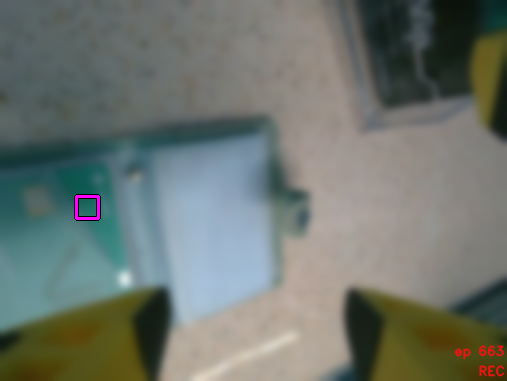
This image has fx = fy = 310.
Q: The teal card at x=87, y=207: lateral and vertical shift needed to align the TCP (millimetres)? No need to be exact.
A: 70mm to the left, 10mm up
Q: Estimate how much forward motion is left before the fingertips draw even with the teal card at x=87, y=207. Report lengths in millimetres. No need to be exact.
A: 39mm
